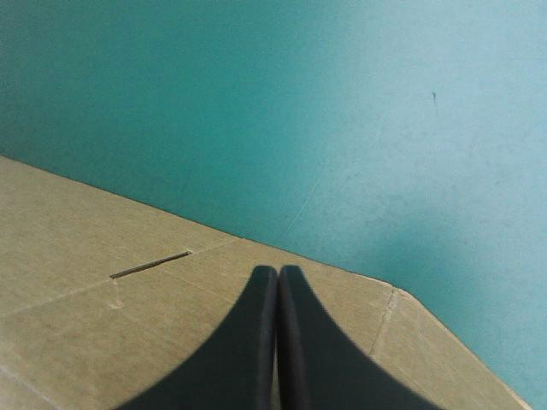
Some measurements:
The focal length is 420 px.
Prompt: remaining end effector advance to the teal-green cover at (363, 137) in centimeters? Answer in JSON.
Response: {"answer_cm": 14.7}

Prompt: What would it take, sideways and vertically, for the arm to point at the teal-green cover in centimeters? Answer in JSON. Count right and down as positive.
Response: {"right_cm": 5.3, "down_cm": -1.0}

